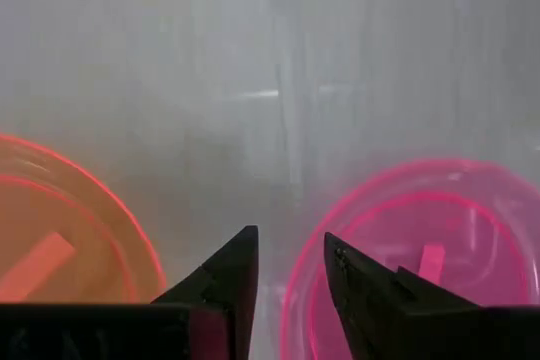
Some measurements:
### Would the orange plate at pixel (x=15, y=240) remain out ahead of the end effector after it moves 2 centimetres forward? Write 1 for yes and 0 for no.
1

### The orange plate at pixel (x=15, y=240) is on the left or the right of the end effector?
Left.

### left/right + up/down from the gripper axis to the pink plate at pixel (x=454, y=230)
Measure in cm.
Right by 9.6 centimetres / down by 2.9 centimetres.

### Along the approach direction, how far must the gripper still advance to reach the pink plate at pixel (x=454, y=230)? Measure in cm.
About 5.6 centimetres.

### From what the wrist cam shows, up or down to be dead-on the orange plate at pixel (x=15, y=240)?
Down.

